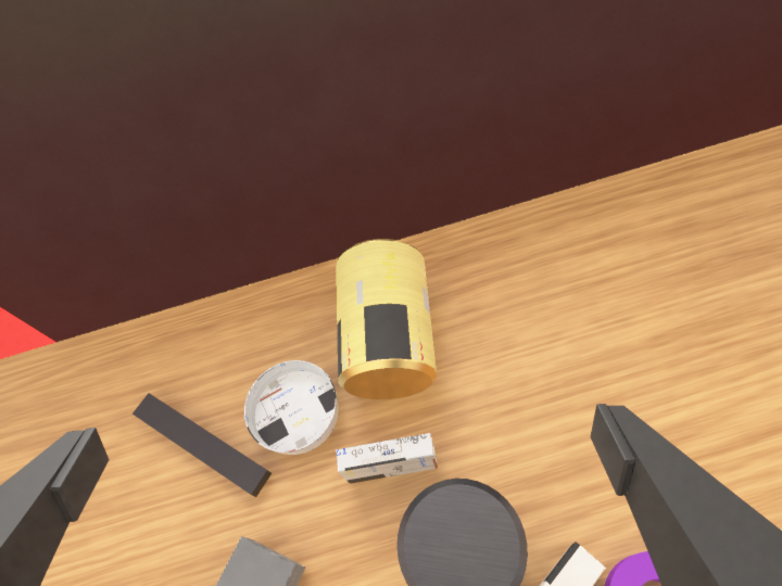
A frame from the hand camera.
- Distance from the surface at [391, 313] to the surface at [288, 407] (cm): 12
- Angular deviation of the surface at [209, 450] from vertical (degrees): 90
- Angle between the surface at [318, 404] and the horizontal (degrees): 0
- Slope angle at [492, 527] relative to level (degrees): 0
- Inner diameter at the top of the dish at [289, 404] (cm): 7
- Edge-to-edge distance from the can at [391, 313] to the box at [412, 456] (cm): 4
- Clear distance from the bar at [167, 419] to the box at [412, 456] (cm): 6
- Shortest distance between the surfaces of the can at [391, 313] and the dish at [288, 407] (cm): 1
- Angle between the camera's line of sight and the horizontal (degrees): 60
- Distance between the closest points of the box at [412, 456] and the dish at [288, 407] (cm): 2
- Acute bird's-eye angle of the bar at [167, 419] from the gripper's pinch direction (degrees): 33
